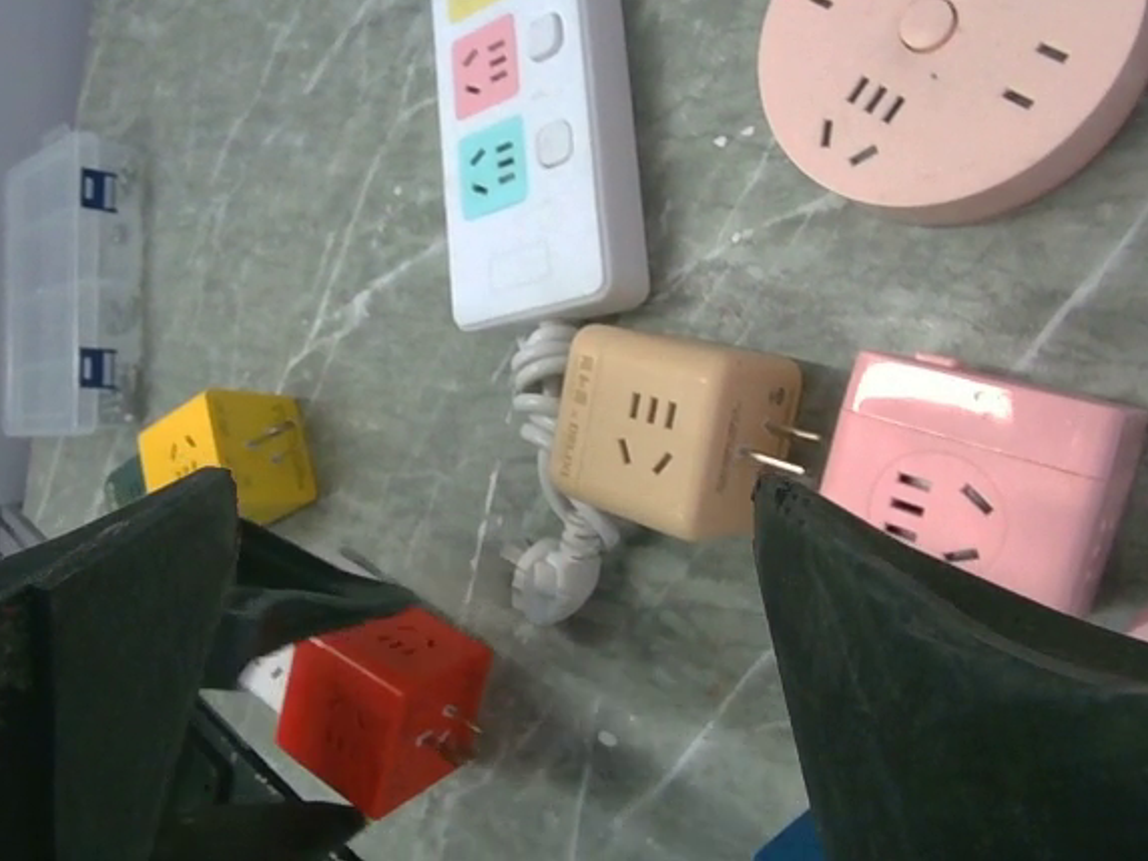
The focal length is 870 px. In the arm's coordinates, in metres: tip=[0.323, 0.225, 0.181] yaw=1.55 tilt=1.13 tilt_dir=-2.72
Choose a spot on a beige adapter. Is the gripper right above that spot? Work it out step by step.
Beige adapter: pixel (677, 404)
Where the gripper would land: (869, 473)
Error right in the image ~ -0.032 m
Error up in the image ~ 0.020 m
Image right, in the arm's axes = (cos(yaw), sin(yaw)) = (cos(1.55), sin(1.55)) = (0.021, 1.000)
Image up, in the arm's axes = (-sin(yaw), cos(yaw)) = (-1.000, 0.021)
Move = error right * image right + error up * image up = -0.032 * (0.021, 1.000) + 0.020 * (-1.000, 0.021) = (-0.021, -0.032) m
New position = tip + move = (0.323, 0.225) + (-0.021, -0.032) = (0.302, 0.193) m
Length of the move = sqrt((-0.021)**2 + (-0.032)**2) = 0.038 m
Lined up (within 0.02 m)? 0.038 >= 0.02, so no
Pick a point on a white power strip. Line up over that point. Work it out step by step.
White power strip: pixel (536, 111)
Where the gripper would land: (869, 473)
Error right in the image ~ -0.105 m
Error up in the image ~ 0.134 m
Image right, in the arm's axes = (cos(yaw), sin(yaw)) = (cos(1.55), sin(1.55)) = (0.021, 1.000)
Image up, in the arm's axes = (-sin(yaw), cos(yaw)) = (-1.000, 0.021)
Move = error right * image right + error up * image up = -0.105 * (0.021, 1.000) + 0.134 * (-1.000, 0.021) = (-0.136, -0.102) m
New position = tip + move = (0.323, 0.225) + (-0.136, -0.102) = (0.187, 0.123) m
Length of the move = sqrt((-0.136)**2 + (-0.102)**2) = 0.170 m
Lined up before moving (within 0.02 m)? 0.170 >= 0.02, so no
